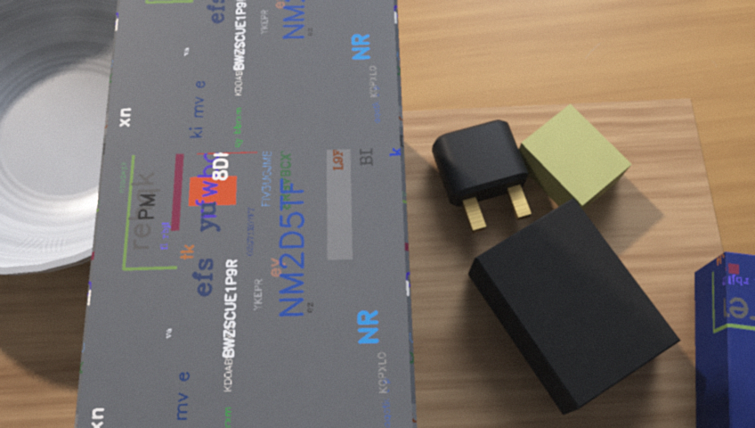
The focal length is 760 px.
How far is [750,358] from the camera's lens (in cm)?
30.3

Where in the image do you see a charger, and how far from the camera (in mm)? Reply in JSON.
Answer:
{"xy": [482, 168], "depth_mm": 347}

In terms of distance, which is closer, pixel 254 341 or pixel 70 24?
pixel 254 341

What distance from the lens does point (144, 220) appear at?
0.14 m

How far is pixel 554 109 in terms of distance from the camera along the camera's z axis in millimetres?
380

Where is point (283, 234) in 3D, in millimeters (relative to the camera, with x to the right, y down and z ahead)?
(-18, 4, 142)

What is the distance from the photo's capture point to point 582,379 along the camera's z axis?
1.008ft

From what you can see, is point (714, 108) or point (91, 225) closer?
point (91, 225)

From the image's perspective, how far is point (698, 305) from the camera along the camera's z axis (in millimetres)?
341

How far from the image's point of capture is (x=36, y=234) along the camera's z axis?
0.35m

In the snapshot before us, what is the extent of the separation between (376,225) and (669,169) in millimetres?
269

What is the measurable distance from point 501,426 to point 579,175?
11.8cm

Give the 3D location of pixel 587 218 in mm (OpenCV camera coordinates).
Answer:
(92, 2, 331)

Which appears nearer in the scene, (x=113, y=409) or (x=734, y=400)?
(x=113, y=409)

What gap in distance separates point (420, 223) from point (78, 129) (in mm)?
174

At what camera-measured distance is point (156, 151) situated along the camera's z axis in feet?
0.48

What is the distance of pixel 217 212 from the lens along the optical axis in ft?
0.47

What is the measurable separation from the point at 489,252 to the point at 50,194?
20.9cm
